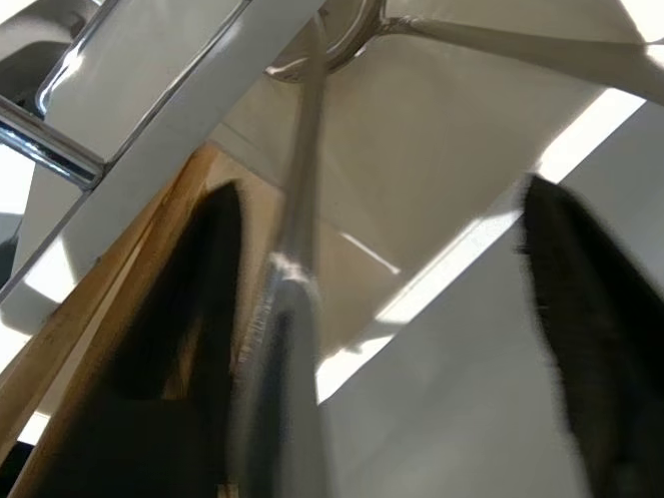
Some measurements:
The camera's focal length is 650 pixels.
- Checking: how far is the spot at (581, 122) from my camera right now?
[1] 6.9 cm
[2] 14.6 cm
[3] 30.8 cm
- 2
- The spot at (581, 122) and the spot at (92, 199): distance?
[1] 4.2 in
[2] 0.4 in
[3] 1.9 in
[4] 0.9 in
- 1
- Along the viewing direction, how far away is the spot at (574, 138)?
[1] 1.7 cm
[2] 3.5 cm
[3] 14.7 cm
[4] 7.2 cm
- 3
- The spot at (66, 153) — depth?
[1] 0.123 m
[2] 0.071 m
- 1
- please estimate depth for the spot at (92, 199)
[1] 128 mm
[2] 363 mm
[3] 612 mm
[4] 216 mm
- 1
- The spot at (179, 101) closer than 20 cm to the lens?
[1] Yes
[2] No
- 1
